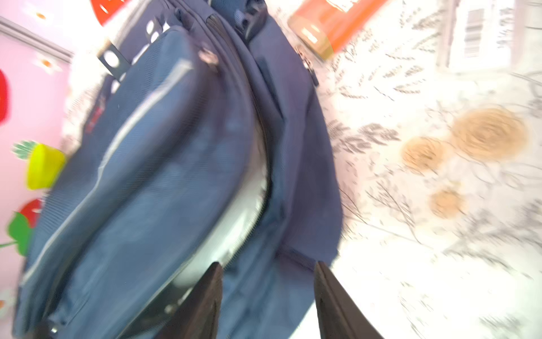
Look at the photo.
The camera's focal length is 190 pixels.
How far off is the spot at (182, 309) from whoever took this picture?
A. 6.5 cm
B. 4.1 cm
A
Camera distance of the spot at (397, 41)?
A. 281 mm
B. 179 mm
B
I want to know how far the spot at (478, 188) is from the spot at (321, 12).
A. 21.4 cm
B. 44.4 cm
A
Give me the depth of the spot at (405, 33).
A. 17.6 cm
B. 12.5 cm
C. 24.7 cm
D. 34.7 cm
A
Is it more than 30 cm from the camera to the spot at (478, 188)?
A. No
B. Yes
A
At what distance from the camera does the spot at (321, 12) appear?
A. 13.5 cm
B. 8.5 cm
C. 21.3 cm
C
